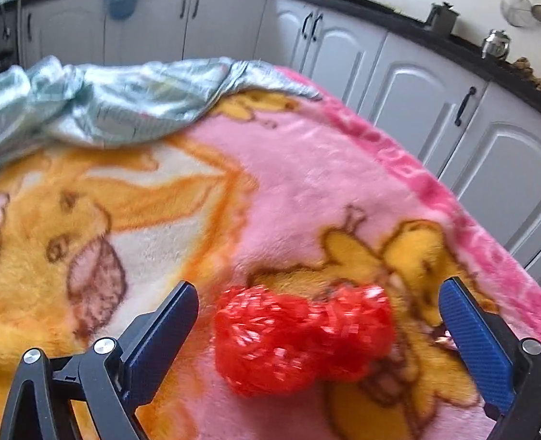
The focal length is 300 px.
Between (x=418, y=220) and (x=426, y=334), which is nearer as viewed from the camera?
(x=426, y=334)

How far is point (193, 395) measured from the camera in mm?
141

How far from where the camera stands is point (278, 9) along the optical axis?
121.8 centimetres

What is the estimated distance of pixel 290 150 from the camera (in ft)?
1.093

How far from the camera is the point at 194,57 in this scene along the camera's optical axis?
1.320 metres

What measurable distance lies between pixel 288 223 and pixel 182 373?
14.7cm

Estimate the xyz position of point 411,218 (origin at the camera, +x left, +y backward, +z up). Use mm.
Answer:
(-145, -282, 1)

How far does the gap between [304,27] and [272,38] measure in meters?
0.267

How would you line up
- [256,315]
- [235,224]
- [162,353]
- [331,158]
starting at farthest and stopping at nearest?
[331,158]
[235,224]
[256,315]
[162,353]

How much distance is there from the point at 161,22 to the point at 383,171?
1325 millimetres

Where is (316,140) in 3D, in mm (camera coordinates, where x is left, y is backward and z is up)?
(-56, -359, 99)

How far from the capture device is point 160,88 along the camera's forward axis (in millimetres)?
354

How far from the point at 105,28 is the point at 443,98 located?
1.385 metres

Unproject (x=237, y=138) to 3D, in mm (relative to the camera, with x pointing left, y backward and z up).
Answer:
(40, -332, 93)

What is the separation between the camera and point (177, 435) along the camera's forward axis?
0.122 m

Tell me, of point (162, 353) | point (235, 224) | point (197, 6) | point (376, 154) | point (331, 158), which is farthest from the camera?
point (197, 6)

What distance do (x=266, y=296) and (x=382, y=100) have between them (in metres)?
0.969

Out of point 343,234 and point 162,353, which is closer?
point 162,353

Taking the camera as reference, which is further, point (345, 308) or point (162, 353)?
point (345, 308)

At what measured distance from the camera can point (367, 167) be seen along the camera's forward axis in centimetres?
33.6

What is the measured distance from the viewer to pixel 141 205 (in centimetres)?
23.5

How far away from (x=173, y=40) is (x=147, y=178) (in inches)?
51.00

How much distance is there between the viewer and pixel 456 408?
0.145 m
